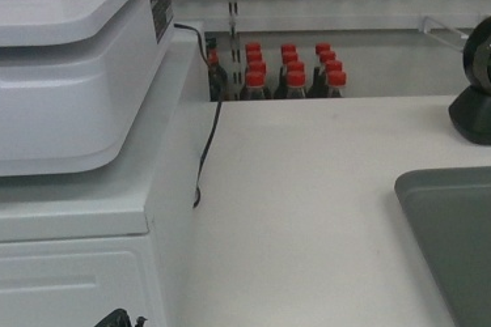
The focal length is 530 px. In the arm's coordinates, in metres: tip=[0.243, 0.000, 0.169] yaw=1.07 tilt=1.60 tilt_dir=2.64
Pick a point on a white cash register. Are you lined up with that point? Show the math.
White cash register: at (5, 113)
Spot straight below the gripper: below the image
Error right in the image ≈ -0.141 m
Error up in the image ≈ 0.152 m
Image right, in the arm's axes = (cos(yaw), sin(yaw)) = (cos(1.07), sin(1.07)) = (0.480, 0.877)
Image up, in the arm's axes = (-sin(yaw), cos(yaw)) = (-0.877, 0.480)
Move = error right · image right + error up · image up = -0.141 · (0.480, 0.877) + 0.152 · (-0.877, 0.480) = (-0.201, -0.051) m
New position = tip + move = (0.243, 0.000) + (-0.201, -0.051) = (0.042, -0.051) m
Length of the move = √((-0.201)² + (-0.051)²) = 0.207 m
Lined up (within 0.02 m)? 0.207 ≥ 0.02, so no
